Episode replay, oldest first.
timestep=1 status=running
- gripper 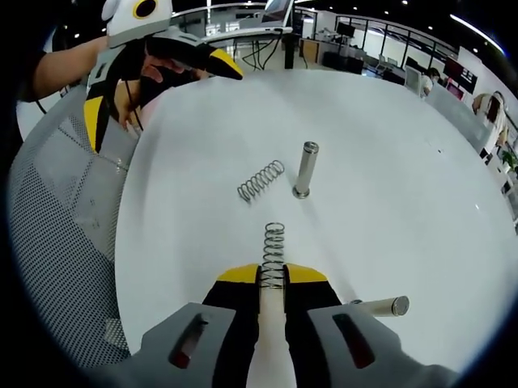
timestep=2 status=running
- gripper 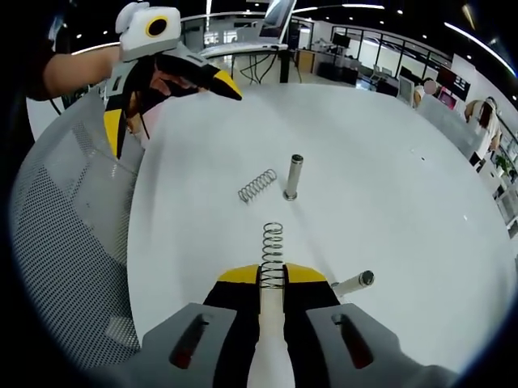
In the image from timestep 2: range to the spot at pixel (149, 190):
199 millimeters
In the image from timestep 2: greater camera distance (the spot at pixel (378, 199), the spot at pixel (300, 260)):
the spot at pixel (378, 199)
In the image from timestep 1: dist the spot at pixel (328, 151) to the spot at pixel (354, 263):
136 millimeters
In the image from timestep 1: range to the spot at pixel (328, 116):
258 millimeters
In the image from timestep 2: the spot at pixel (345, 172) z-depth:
233 millimeters
